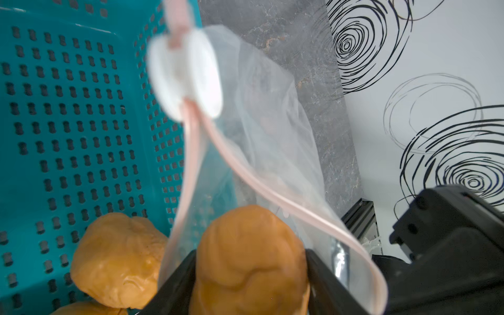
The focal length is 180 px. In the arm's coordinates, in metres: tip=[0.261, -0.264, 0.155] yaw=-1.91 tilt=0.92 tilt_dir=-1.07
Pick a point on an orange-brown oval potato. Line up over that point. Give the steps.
Orange-brown oval potato: pixel (251, 258)
Spot straight below the gripper: (250, 258)
Gap right in the image ~ -0.015 m
Gap up in the image ~ 0.007 m
Image right, in the arm's axes = (cos(yaw), sin(yaw)) = (cos(-1.91), sin(-1.91)) = (-0.333, -0.943)
Image up, in the arm's axes = (-sin(yaw), cos(yaw)) = (0.943, -0.333)
Move = gap right * image right + gap up * image up = -0.015 * (-0.333, -0.943) + 0.007 * (0.943, -0.333) = (0.012, 0.012) m
Target = tip + move = (0.261, -0.264) + (0.012, 0.012) = (0.273, -0.252) m
Distance to move = sqrt(0.012**2 + 0.012**2) = 0.017 m
Already lined up (within 0.02 m)? 0.017 < 0.02, so yes
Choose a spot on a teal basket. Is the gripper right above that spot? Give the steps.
Teal basket: pixel (92, 156)
Spot straight below the gripper: (250, 258)
Gap right in the image ~ -0.071 m
Gap up in the image ~ 0.064 m
Image right, in the arm's axes = (cos(yaw), sin(yaw)) = (cos(-1.91), sin(-1.91)) = (-0.333, -0.943)
Image up, in the arm's axes = (-sin(yaw), cos(yaw)) = (0.943, -0.333)
Move = gap right * image right + gap up * image up = -0.071 * (-0.333, -0.943) + 0.064 * (0.943, -0.333) = (0.084, 0.046) m
Target = tip + move = (0.261, -0.264) + (0.084, 0.046) = (0.345, -0.218) m
Distance to move = sqrt(0.084**2 + 0.046**2) = 0.096 m
Lined up (within 0.02 m)? 0.096 >= 0.02, so no
